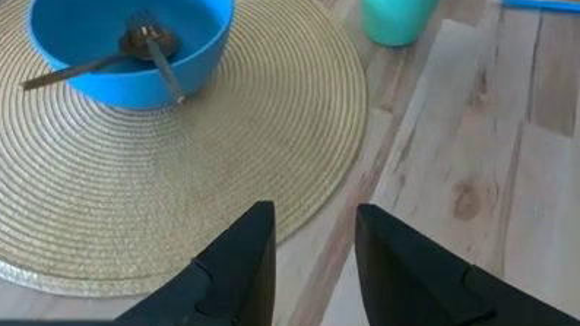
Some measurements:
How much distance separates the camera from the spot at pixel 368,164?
0.379 meters
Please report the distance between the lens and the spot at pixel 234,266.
0.073 meters
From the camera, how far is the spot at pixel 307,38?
0.456 meters
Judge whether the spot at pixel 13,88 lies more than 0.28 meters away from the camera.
Yes
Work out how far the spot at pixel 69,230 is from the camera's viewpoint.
0.329 meters
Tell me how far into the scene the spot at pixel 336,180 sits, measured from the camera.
0.367 meters
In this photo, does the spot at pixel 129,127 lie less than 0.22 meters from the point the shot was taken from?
No
